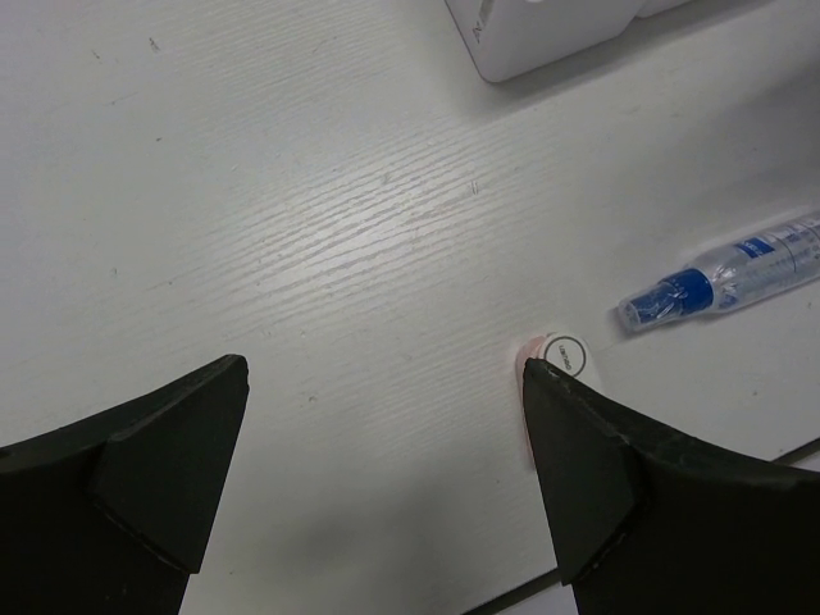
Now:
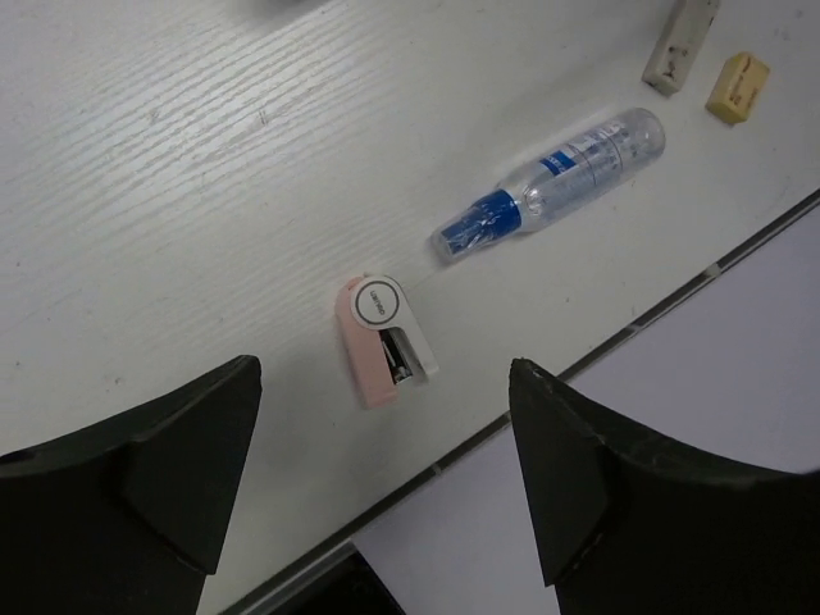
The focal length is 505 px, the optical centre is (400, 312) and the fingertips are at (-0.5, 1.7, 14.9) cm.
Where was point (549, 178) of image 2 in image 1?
[744, 261]
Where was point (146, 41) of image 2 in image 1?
[392, 122]
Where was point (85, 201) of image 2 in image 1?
[319, 239]
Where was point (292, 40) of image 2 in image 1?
[507, 129]
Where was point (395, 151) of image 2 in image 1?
[587, 227]
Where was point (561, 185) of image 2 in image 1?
[753, 273]
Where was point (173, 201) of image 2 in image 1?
[389, 248]
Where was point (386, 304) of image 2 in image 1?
[573, 360]
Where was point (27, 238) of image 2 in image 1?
[270, 264]
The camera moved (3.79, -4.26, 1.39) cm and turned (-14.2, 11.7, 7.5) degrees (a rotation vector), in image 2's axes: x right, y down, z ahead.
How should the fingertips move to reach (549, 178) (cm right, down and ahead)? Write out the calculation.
Same point in image 1: (744, 261)
Lens distortion: small
With the camera's turn undone = (744, 261) rotated by (14.2, -11.7, -7.5) degrees = (609, 104)
Disparity in y = 104 - 178 = -74 px
Pixels from centre = 104 - 312 = -208 px
Depth = (focal length * move down - pixels from centre * move ahead) / disparity = (505 * (-4.26) - (-208) * 1.39) / (-74) = (-2151.3 - (-289.12)) / (-74) = -1862.18 / (-74) = 25.2 cm
Right of the camera = (x - centre x) * depth / focal length = (549 - 400) * 25.2 / 505 = 7.4 cm
Down from the camera = (y - centre y) * depth / focal length = (178 - 312) * 25.2 / 505 = -6.7 cm
From the fingertips = (right, down, depth) - fingertips = (7.4, -6.7, 25.2) - (-0.5, 1.7, 14.9) = (7.9, -8.4, 10.3) cm
Would the fingertips close on that exact spot? no
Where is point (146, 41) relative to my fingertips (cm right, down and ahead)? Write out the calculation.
Same point in image 1: (392, 122)
Lens distortion: small
With the camera's turn undone = (392, 122) rotated by (14.2, -11.7, -7.5) degrees = (239, -38)
Disparity in x = 239 - 146 = 93 px
Pixels from centre = 239 - 400 = -161 px
Depth = (focal length * move right - pixels from centre * move ahead) / disparity = (505 * 3.79 - (-161) * 1.39) / 93 = (1913.95 - (-223.79)) / 93 = 2137.74 / 93 = 23.0 cm
Right of the camera ~ -11.8 cm
Down from the camera ~ -12.6 cm
From the fingertips = (right, down, depth) - fingertips = (-11.8, -12.6, 23.0) - (-0.5, 1.7, 14.9) = (-11.3, -14.3, 8.1) cm
Would the fingertips close on that exact spot? no
